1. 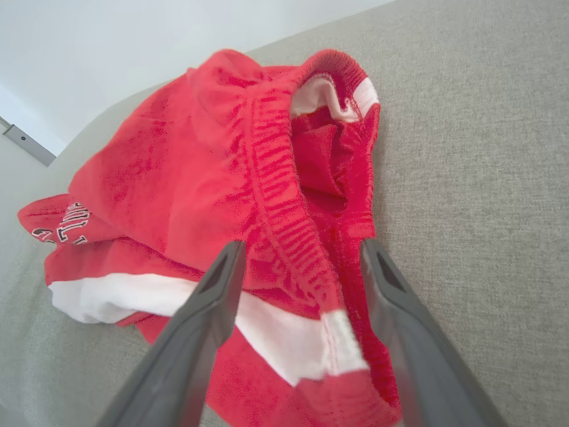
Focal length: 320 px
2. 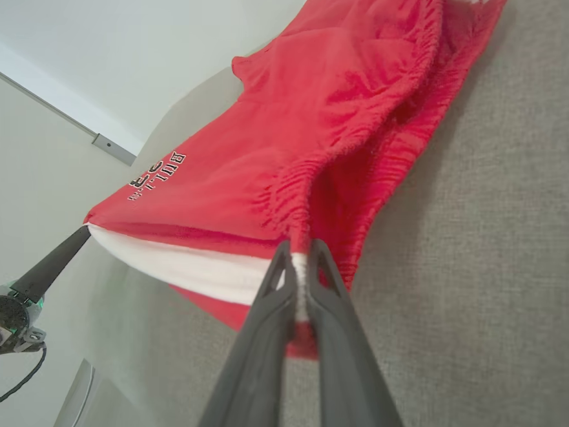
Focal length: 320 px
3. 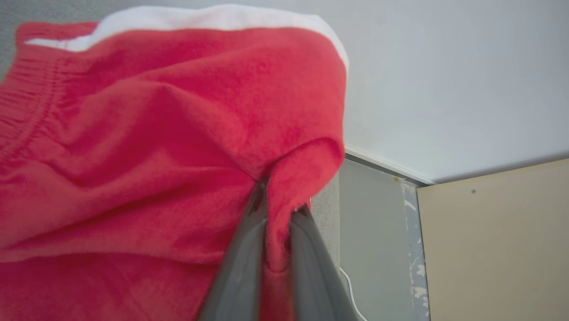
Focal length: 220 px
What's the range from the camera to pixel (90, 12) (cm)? roughly 18.9cm
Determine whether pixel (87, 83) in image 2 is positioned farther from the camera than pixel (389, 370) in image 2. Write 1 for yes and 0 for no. 1
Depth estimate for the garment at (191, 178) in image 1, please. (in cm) roughly 17.7cm
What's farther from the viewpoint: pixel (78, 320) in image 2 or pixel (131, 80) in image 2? pixel (131, 80) in image 2
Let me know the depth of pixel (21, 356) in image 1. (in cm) roughly 25.7cm
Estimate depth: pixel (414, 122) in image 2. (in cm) roughly 17.0cm
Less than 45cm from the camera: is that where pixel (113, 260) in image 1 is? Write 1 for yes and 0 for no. 1
